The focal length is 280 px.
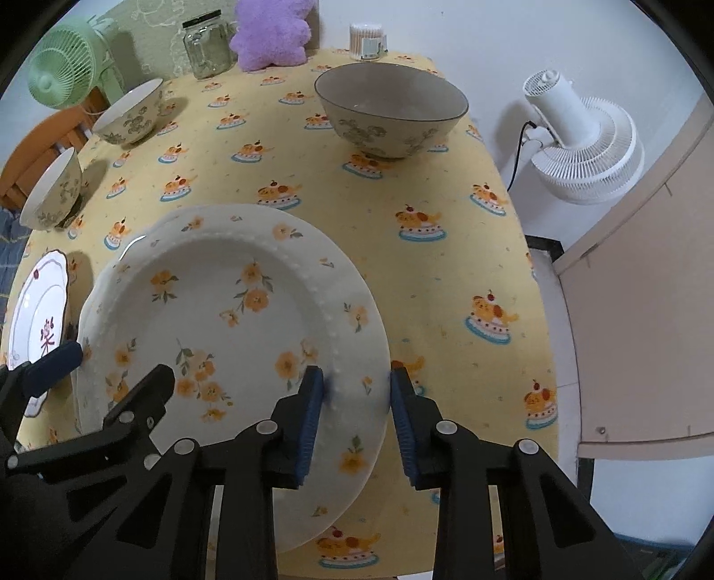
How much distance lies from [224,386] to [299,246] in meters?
0.088

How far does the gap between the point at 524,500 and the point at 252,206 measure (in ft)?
0.605

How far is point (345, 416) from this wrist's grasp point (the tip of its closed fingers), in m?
0.020

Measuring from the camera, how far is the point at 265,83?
0.286 meters

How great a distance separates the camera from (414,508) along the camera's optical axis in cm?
13.0

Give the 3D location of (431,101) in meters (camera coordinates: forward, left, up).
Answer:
(0.194, -0.070, 0.187)

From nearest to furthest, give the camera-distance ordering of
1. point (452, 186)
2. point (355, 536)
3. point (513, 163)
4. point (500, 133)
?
point (355, 536), point (452, 186), point (513, 163), point (500, 133)

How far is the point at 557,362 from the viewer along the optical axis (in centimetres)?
88.4

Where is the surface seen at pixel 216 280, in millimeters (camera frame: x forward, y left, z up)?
(145, 81, 15)

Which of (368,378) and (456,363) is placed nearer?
(368,378)

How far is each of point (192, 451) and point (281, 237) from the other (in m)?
0.114

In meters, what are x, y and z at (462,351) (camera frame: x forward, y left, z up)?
(0.166, -0.069, -0.029)

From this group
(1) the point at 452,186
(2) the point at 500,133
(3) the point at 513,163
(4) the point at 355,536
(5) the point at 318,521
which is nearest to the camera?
(5) the point at 318,521

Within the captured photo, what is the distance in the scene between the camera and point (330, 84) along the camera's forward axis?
0.180 meters

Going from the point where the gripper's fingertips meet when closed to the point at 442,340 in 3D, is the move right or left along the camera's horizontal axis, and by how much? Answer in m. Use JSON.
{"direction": "right", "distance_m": 0.054}

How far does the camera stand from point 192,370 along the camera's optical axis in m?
0.139

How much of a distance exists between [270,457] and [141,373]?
0.123 meters

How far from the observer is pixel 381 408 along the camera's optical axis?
10.9 centimetres

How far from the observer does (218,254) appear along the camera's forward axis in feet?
0.469

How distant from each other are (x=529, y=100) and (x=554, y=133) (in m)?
0.081

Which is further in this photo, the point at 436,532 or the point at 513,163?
the point at 513,163

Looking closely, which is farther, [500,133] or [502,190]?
[500,133]

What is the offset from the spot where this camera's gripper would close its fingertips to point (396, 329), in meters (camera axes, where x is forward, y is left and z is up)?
(0.041, -0.025, 0.022)

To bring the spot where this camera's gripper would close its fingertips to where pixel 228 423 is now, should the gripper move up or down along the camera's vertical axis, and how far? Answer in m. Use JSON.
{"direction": "down", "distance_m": 0.028}

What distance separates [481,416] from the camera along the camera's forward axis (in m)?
0.152

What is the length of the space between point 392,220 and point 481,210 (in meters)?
0.084

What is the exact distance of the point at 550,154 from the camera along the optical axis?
0.386m
